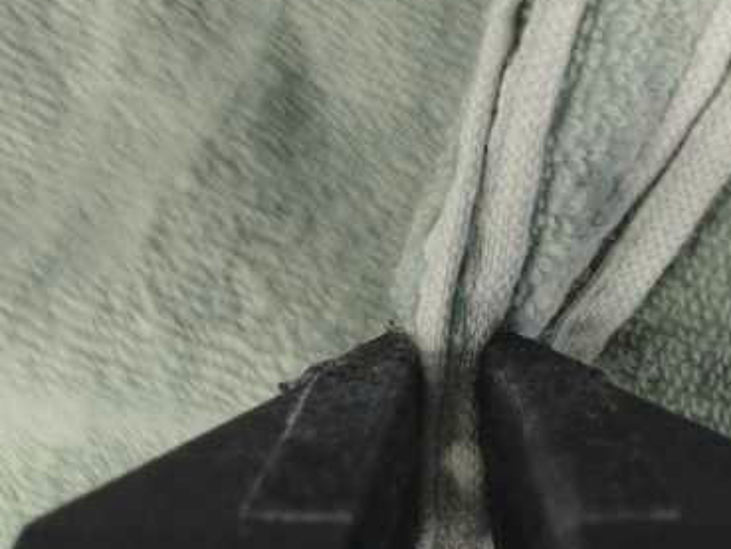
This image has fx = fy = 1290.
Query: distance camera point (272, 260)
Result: Depth: 17.8 centimetres.
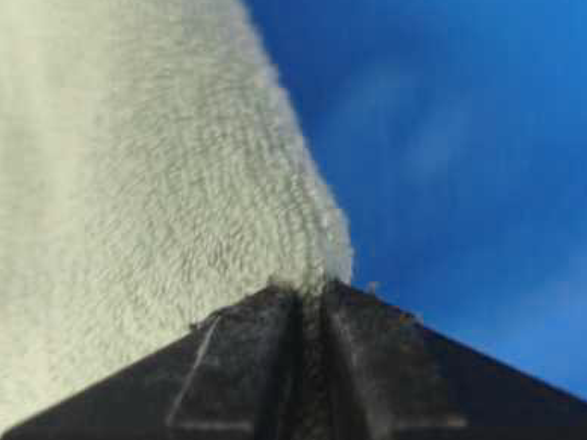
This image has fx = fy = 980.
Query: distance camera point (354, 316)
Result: Depth: 13.2 centimetres.
